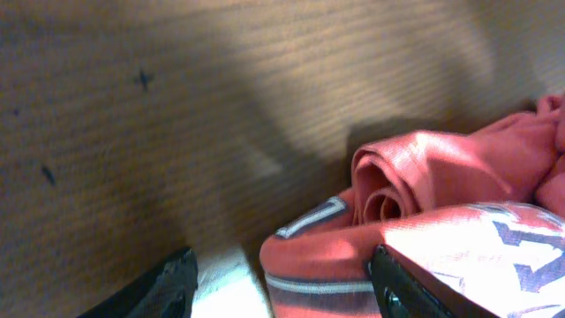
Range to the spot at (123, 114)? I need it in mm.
86 millimetres.
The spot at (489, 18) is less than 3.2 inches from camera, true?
No.
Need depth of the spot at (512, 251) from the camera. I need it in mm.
95 millimetres.
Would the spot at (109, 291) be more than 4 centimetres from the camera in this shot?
Yes.
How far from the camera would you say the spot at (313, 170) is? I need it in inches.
4.6 inches.
